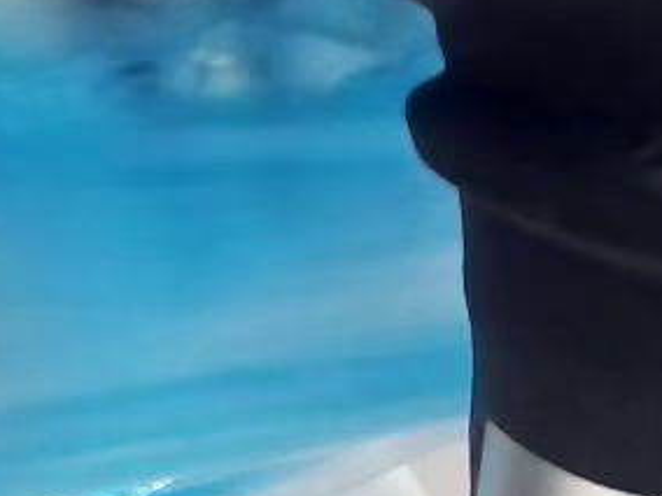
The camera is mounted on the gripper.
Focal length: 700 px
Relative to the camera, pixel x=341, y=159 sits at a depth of 10.3 cm.
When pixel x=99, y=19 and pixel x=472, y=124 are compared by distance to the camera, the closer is pixel x=472, y=124.
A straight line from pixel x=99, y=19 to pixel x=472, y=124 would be 5.5 cm long.
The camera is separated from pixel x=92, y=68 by 9.9 cm.
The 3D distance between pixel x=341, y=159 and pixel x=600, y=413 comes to 5.3 cm.
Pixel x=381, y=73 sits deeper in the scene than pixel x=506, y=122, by 3.5 cm.
